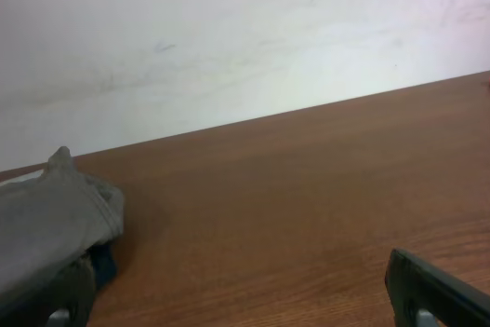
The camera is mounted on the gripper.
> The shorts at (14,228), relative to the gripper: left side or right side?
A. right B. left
B
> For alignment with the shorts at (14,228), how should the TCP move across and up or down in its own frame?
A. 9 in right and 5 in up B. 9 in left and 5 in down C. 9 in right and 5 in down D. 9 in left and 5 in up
B
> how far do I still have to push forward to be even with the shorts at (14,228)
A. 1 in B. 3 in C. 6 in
C
